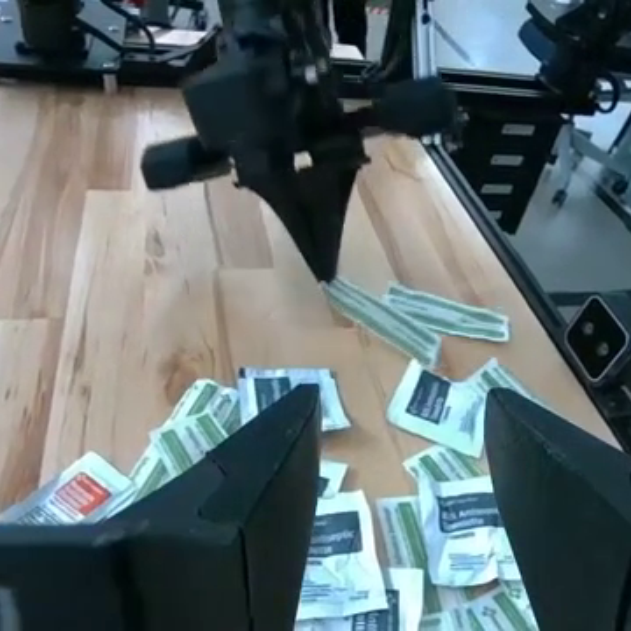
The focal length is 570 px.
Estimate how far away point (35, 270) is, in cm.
36.3
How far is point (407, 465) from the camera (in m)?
0.303
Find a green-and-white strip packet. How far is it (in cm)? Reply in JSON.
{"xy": [453, 318], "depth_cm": 39.7}
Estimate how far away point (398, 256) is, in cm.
44.0
